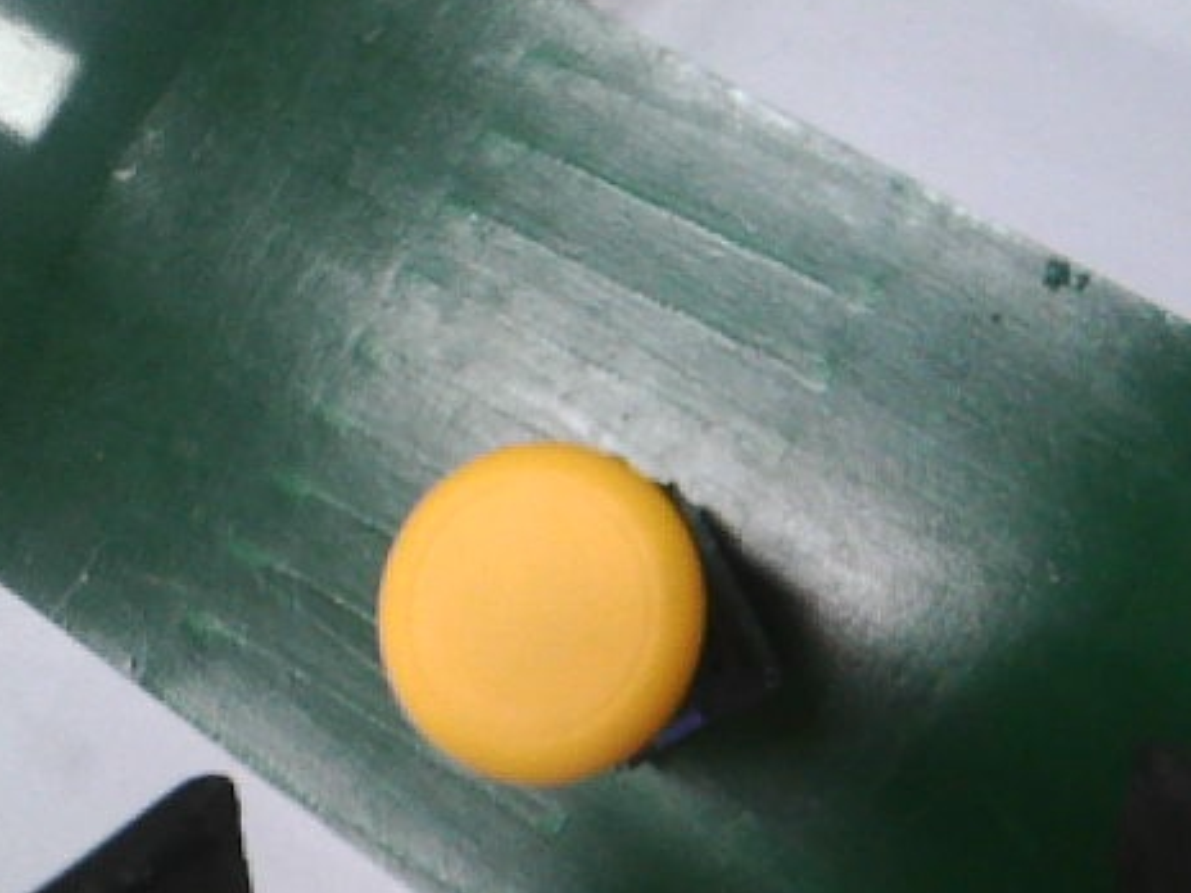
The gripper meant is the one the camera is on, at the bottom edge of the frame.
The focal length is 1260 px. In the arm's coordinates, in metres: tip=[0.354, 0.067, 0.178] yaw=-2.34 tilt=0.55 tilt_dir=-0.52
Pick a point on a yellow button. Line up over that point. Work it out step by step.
Yellow button: pixel (540, 594)
Spot straight below the gripper: (783, 805)
Gap right in the picture ≈ -0.019 m
Gap up in the picture ≈ 0.027 m
Picture right, in the arm's axes = (cos(yaw), sin(yaw)) = (cos(-2.34), sin(-2.34)) = (-0.696, -0.718)
Picture up, in the arm's axes = (-sin(yaw), cos(yaw)) = (0.718, -0.696)
Move = gap right × picture right + gap up × picture up = -0.019 × (-0.696, -0.718) + 0.027 × (0.718, -0.696) = (0.033, -0.005) m
Goal = tip + move = (0.354, 0.067) + (0.033, -0.005) = (0.387, 0.062) m
Length of the move = √(0.033² + (-0.005)²) = 0.033 m
Lined up before moving (within 0.02 m)? 0.033 ≥ 0.02, so no
